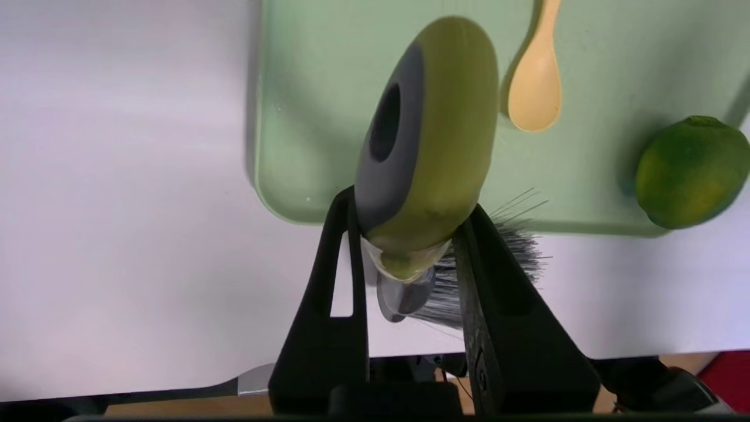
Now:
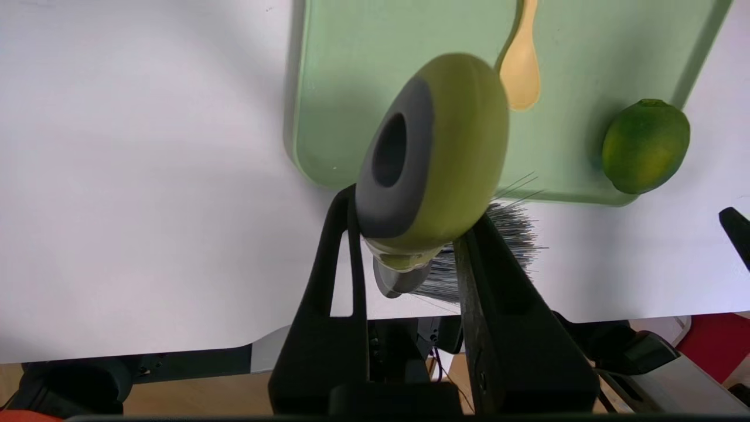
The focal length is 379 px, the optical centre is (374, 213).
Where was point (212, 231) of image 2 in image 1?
[168, 269]
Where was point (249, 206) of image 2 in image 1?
[210, 242]
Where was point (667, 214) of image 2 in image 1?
[709, 244]
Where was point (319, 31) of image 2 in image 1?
[282, 41]
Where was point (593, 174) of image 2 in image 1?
[624, 202]
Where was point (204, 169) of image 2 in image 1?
[152, 203]
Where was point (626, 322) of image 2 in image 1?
[655, 358]
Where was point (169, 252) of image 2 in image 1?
[120, 292]
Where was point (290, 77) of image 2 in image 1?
[250, 95]
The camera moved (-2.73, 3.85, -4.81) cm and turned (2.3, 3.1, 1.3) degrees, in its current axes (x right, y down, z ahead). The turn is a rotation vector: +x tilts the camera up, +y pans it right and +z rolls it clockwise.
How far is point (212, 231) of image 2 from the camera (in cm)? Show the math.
Match in image 1: (168, 269)
Lens distortion: small
With the camera's turn undone = (168, 269) rotated by (-2.3, -3.1, -1.3) degrees = (141, 292)
Parallax in x = 141 - 212 = -71 px
Pixels from centre = 141 - 374 = -233 px
Depth = (focal length * move right - pixels from centre * move ahead) / parallax = (379 * (-2.73) - (-233) * (-4.81)) / (-71) = (-1034.67 - 1120.73) / (-71) = -2155.4 / (-71) = 30.4 cm
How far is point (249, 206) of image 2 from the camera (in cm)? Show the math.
Match in image 1: (210, 242)
Lens distortion: small
With the camera's turn undone = (210, 242) rotated by (-2.3, -3.1, -1.3) degrees = (185, 262)
Parallax in x = 185 - 249 = -64 px
Pixels from centre = 185 - 374 = -189 px
Depth = (focal length * move right - pixels from centre * move ahead) / parallax = (379 * (-2.73) - (-189) * (-4.81)) / (-64) = (-1034.67 - 909.09) / (-64) = -1943.76 / (-64) = 30.4 cm
